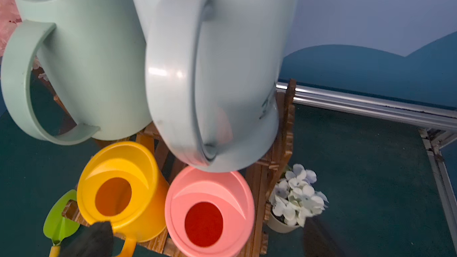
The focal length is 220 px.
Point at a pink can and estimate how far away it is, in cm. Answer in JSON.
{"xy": [208, 218], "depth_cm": 24.3}
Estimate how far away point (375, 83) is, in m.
0.502
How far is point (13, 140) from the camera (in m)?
0.637
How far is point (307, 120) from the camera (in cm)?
59.4
